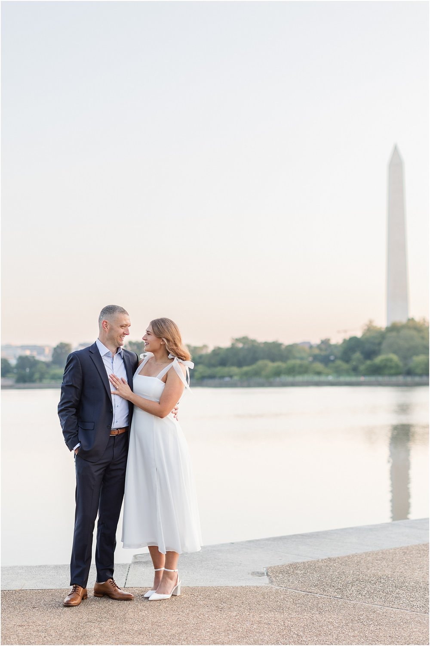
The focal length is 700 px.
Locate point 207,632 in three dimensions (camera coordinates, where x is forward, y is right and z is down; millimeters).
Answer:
(4809, -52, 2124)

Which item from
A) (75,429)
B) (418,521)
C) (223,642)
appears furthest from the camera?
(418,521)

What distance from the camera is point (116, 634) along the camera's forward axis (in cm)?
476

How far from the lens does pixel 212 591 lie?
19.1 feet

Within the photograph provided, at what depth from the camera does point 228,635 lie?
479 centimetres

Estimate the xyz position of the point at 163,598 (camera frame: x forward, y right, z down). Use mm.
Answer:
(5551, -407, 2182)

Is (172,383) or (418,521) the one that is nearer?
(172,383)

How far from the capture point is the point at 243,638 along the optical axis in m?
4.71

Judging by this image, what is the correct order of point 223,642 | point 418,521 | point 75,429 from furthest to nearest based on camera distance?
point 418,521
point 75,429
point 223,642

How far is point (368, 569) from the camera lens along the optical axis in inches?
267

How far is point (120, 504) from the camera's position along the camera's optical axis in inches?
229

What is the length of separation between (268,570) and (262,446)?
17368 mm

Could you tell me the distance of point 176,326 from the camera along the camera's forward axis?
577 centimetres

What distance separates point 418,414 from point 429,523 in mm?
30540

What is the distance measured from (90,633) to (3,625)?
0.68 meters

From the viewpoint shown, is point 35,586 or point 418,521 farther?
point 418,521

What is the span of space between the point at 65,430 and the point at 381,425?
27328 mm

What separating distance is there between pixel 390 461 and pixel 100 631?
15772 mm

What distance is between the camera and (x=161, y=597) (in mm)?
5551

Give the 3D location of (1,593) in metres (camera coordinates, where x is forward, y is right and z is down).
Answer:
(5.75, -1.75, 2.22)

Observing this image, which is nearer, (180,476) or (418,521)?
(180,476)

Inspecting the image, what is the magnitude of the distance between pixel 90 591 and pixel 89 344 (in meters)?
2.06

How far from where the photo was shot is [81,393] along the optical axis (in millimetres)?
5613
